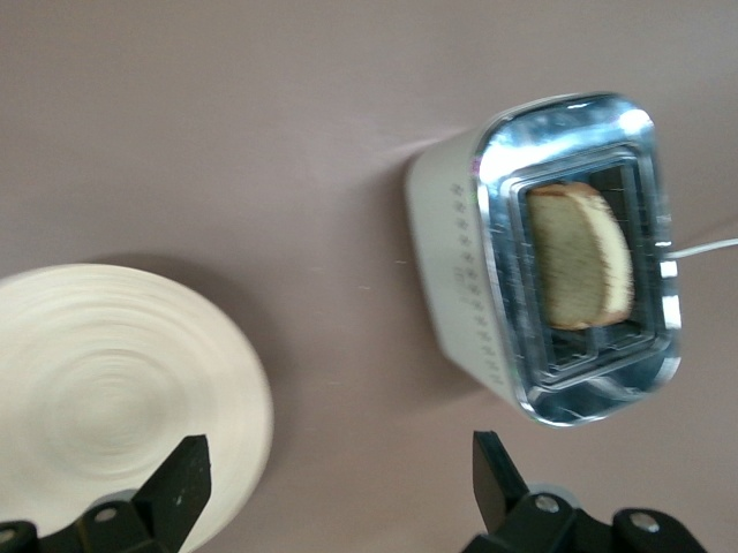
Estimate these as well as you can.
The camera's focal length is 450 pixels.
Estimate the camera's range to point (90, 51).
I'd say 40.3 cm.

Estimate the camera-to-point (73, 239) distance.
That's 41.7 cm.

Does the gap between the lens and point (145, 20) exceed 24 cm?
Yes

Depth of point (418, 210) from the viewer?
The depth is 44.3 cm.

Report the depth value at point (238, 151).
That's 43.9 cm.

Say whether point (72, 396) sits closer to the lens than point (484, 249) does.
No

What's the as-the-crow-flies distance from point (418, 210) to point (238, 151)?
They're about 18.7 cm apart.

